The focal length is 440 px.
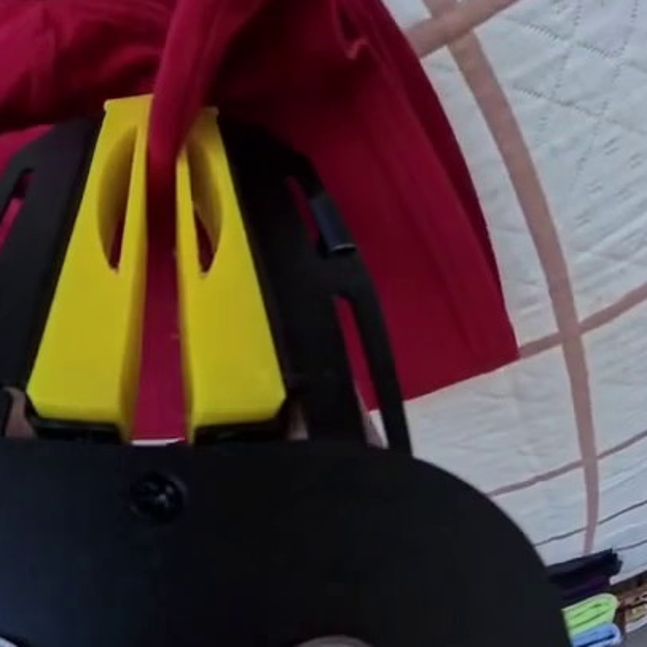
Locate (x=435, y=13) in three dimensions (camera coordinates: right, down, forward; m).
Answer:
(0.053, -0.113, 0.147)

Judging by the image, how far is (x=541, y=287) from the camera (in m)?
0.243

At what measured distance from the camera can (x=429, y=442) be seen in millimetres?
347

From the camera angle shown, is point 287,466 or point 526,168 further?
point 526,168

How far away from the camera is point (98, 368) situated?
6.3 centimetres

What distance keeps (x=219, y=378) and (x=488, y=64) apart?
6.56 inches

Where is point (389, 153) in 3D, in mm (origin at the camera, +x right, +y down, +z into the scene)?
(30, -67, 179)

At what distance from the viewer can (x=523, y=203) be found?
20.7 cm

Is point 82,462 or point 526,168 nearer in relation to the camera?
point 82,462

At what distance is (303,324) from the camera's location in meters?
0.078

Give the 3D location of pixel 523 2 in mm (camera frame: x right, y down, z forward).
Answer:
(91, -114, 144)

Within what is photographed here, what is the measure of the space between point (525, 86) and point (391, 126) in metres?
0.064

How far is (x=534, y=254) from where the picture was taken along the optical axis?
228 millimetres

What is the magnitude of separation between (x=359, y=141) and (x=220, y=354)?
0.442 feet

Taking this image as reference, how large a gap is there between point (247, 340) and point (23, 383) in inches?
1.43

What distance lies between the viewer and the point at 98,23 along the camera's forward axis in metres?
0.128

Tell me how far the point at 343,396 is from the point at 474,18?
0.157 meters

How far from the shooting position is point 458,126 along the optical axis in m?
0.180

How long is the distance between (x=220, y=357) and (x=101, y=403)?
2.0 centimetres

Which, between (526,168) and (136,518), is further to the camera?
(526,168)

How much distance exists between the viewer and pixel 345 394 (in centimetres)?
7.5
